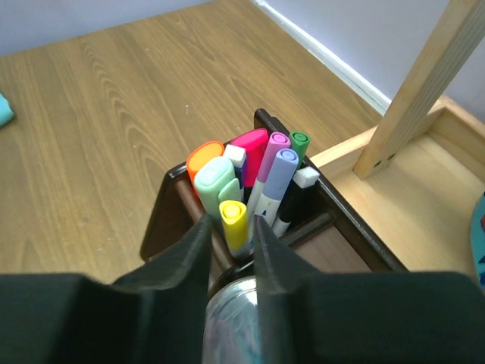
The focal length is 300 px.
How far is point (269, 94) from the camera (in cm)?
43.1
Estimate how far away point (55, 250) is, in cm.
29.8
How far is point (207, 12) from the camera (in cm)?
55.6
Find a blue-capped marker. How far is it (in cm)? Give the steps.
Location: (283, 167)
Endpoints: (266, 181), (285, 190)
Apparent size = sqrt((285 - 266)**2 + (190 - 181)**2) = 21 px
True size ~ 1.2 cm
Distance = focal length * true size / apparent size = 300 * 1.2 / 21 = 17.1 cm
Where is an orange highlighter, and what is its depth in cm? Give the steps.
Location: (211, 149)
Endpoints: (188, 174), (218, 141)
Apparent size = sqrt((218 - 188)**2 + (174 - 141)**2) = 45 px
True size ~ 2.7 cm
Distance = focal length * true size / apparent size = 300 * 2.7 / 45 = 18.0 cm
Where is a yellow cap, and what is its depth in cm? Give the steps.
Location: (233, 210)
Endpoints: (222, 226), (247, 221)
Apparent size = sqrt((247 - 222)**2 + (226 - 221)**2) = 25 px
True size ~ 1.2 cm
Distance = focal length * true size / apparent size = 300 * 1.2 / 25 = 14.4 cm
